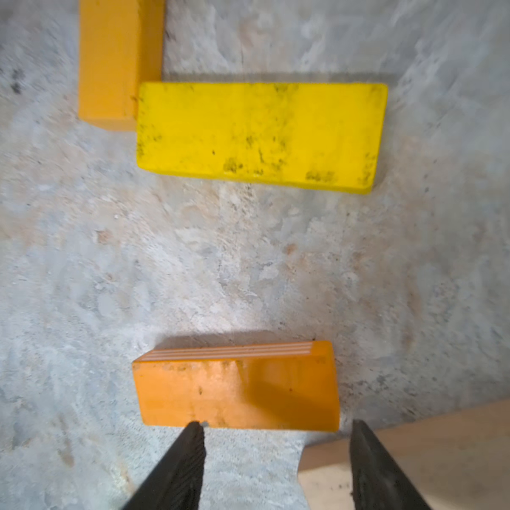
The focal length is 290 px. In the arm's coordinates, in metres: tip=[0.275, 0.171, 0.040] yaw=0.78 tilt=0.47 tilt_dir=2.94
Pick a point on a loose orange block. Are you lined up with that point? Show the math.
Loose orange block: at (236, 383)
Going straight down, the gripper lands at: (284, 409)
Offset right in the picture ≈ -0.020 m
Offset up in the picture ≈ 0.007 m
Picture right, in the arm's axes = (cos(yaw), sin(yaw)) = (cos(0.78), sin(0.78)) = (0.711, 0.703)
Picture up, in the arm's axes = (-sin(yaw), cos(yaw)) = (-0.703, 0.711)
Move = offset right × picture right + offset up × picture up = -0.020 × (0.711, 0.703) + 0.007 × (-0.703, 0.711) = (-0.019, -0.009) m
Goal = tip + move = (0.275, 0.171) + (-0.019, -0.009) = (0.256, 0.162) m
Distance to move = √((-0.019)² + (-0.009)²) = 0.021 m
Lined up (within 0.02 m)? 0.021 ≥ 0.02, so no
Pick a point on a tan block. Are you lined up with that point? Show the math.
Tan block: at (451, 455)
Going straight down, the gripper lands at: (284, 409)
Offset right in the picture ≈ 0.059 m
Offset up in the picture ≈ -0.010 m
Picture right, in the arm's axes = (cos(yaw), sin(yaw)) = (cos(0.78), sin(0.78)) = (0.711, 0.703)
Picture up, in the arm's axes = (-sin(yaw), cos(yaw)) = (-0.703, 0.711)
Move = offset right × picture right + offset up × picture up = 0.059 × (0.711, 0.703) + (-0.010) × (-0.703, 0.711) = (0.049, 0.034) m
Goal = tip + move = (0.275, 0.171) + (0.049, 0.034) = (0.324, 0.205) m
Distance to move = √(0.049² + 0.034²) = 0.060 m
Lined up (within 0.02 m)? 0.060 ≥ 0.02, so no
